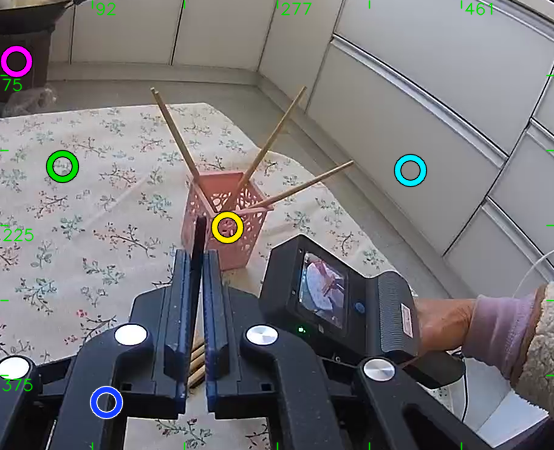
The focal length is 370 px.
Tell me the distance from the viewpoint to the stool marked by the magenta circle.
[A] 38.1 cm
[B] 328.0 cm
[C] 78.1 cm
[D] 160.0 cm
[C] 78.1 cm

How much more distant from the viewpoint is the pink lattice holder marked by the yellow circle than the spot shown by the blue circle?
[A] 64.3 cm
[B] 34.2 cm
[B] 34.2 cm

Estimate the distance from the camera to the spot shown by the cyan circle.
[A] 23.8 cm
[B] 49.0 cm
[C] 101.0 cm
[C] 101.0 cm

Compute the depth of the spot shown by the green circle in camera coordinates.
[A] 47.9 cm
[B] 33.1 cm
[A] 47.9 cm

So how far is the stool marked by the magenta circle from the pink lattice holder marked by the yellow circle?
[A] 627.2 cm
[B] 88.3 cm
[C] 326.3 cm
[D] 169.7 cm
[B] 88.3 cm

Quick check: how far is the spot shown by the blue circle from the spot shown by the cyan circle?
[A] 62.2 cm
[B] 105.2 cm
[B] 105.2 cm

